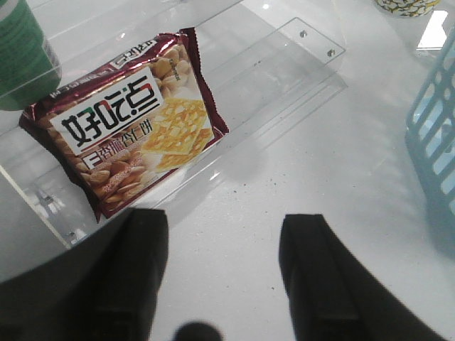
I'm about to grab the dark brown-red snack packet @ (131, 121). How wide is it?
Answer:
134 millimetres.
